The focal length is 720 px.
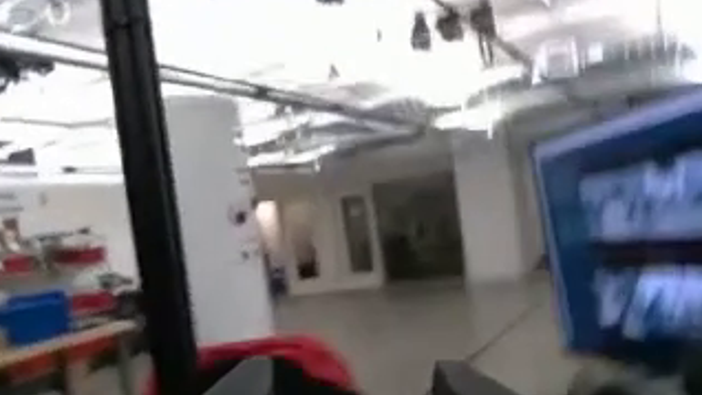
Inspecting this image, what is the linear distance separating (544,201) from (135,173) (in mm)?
1008

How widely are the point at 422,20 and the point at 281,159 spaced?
1549 millimetres

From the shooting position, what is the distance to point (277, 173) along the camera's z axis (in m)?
5.97

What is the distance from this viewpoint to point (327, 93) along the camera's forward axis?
5.77 meters

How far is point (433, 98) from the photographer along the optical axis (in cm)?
583.7

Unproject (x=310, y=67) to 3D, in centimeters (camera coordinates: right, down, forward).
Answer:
(-32.6, -98.2, 556.7)

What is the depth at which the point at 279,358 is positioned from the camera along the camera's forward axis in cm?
181.5

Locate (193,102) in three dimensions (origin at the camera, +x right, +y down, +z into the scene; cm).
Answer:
(-105.5, -62.5, 475.5)

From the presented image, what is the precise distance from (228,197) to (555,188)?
11.780 feet

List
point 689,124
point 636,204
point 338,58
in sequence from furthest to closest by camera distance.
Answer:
point 338,58, point 636,204, point 689,124

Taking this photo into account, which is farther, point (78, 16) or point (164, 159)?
point (78, 16)

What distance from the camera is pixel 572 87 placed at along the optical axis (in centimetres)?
574.3

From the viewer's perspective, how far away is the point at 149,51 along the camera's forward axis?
61.9cm

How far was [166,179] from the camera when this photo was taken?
61.3cm

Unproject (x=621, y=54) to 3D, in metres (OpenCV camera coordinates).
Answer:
(1.996, -1.054, 5.652)

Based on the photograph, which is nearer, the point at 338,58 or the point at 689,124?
the point at 689,124

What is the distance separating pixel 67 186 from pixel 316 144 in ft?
6.96

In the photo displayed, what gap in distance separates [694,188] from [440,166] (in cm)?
497.7

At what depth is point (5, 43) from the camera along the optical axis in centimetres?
317.7

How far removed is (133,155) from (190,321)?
0.15 meters

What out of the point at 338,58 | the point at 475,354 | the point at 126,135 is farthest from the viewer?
the point at 338,58

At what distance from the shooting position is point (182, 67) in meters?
4.79

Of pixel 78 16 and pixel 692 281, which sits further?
pixel 78 16
